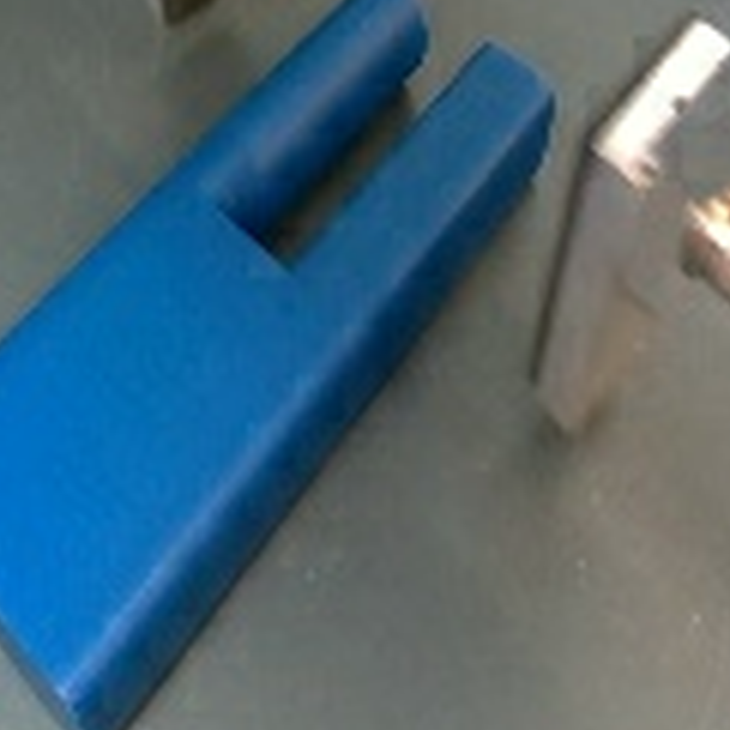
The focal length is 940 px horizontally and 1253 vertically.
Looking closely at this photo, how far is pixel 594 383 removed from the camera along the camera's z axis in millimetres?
130

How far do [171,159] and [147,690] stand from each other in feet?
0.234

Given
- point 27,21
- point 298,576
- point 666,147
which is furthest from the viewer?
point 27,21

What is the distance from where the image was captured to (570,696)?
12.1 centimetres

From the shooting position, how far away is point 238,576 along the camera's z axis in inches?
4.91

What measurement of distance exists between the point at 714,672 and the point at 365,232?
6.4cm

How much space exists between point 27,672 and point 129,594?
0.016 meters

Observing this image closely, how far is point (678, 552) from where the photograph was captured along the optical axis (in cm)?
13.2

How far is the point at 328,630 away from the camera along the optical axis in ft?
0.403

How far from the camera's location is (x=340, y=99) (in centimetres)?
14.9

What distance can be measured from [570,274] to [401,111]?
5.6 cm

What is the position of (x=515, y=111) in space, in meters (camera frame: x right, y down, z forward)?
(0.023, -0.029, 0.146)

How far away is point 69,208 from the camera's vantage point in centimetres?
15.1

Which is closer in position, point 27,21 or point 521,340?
point 521,340

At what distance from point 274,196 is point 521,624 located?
0.193ft

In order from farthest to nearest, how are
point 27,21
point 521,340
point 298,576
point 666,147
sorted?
point 27,21 > point 521,340 > point 298,576 > point 666,147

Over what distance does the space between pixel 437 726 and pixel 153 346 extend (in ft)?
0.167

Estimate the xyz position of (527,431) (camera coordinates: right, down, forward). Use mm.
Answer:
(24, 7, 139)

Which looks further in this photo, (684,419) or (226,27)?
(226,27)

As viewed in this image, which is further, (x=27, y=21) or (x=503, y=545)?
(x=27, y=21)

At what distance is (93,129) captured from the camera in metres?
0.159

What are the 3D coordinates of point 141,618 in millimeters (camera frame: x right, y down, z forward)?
(-25, 22, 106)

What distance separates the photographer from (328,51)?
150mm
